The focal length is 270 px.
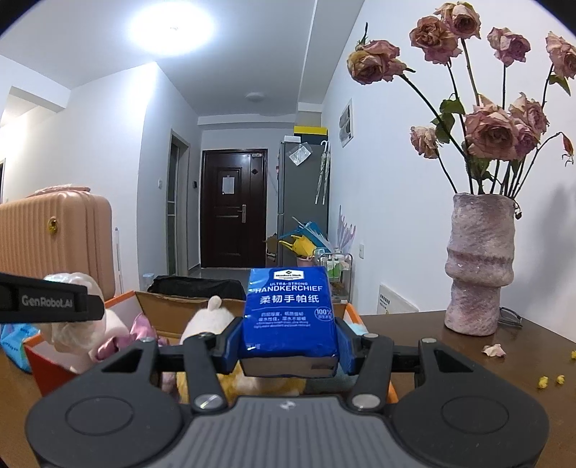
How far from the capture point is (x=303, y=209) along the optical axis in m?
2.908

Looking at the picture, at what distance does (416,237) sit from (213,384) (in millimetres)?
1112

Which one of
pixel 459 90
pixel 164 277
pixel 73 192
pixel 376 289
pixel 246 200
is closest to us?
pixel 73 192

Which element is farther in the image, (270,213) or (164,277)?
(270,213)

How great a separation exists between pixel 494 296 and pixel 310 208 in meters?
2.630

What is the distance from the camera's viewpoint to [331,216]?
2.718 meters

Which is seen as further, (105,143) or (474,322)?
(105,143)

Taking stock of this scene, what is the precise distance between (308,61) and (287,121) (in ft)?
6.268

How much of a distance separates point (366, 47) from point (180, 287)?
118.8 cm

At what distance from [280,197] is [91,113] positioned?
2.535 m

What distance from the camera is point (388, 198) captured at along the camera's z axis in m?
1.304

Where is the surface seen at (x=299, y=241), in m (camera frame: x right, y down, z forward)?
(0.105, -0.181, 2.608)

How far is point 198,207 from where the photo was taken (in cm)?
447.2

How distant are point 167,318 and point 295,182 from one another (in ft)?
8.749

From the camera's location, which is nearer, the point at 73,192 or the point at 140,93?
the point at 73,192

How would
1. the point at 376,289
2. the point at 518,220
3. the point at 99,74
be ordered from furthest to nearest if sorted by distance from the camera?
the point at 99,74, the point at 376,289, the point at 518,220

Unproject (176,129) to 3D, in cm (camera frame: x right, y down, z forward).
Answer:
(-155.8, -181.2, 318.4)

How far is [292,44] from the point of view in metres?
2.042

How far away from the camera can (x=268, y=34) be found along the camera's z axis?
187.4cm

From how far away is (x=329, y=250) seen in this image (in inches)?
88.39

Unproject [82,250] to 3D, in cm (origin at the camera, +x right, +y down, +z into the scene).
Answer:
(-34.8, -1.7, 35.4)

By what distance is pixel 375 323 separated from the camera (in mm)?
456

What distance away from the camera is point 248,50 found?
2153 millimetres
